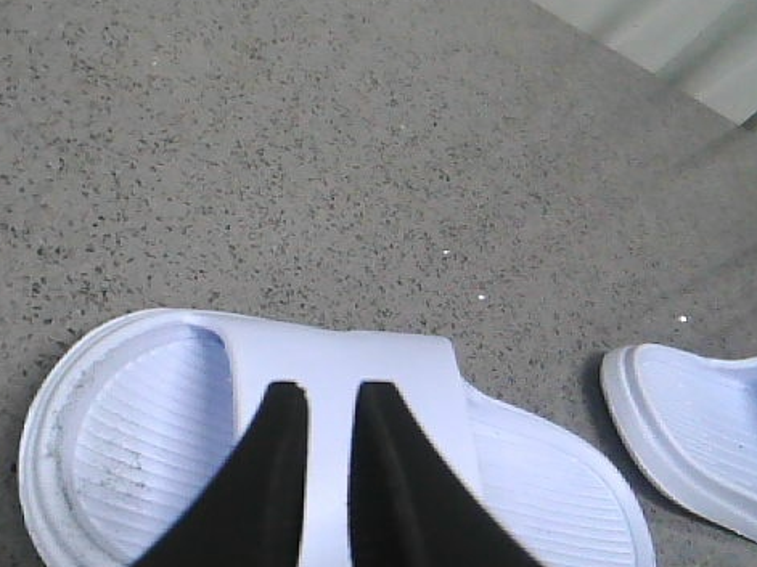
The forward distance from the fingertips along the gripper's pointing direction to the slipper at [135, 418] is 9.7 centimetres.
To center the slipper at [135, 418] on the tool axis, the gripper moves 5.6 centimetres to the left and 6.4 centimetres down.
